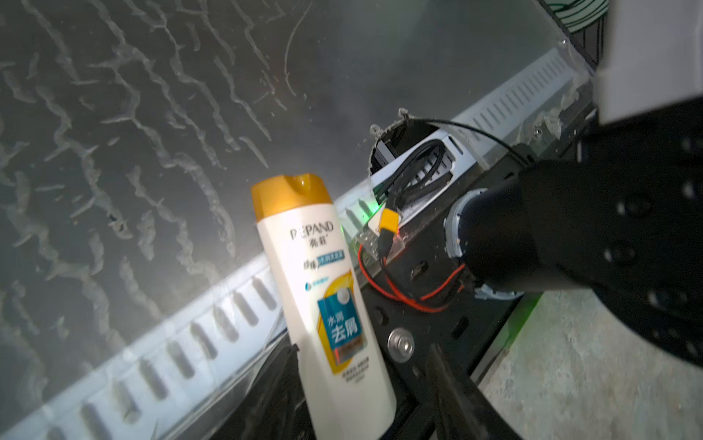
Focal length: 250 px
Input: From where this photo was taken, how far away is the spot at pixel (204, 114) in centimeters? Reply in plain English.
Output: About 15.7 cm.
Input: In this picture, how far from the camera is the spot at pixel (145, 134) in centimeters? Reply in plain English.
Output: About 14.3 cm from the camera.
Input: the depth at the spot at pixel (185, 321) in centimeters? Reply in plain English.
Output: Somewhere near 12.4 cm.
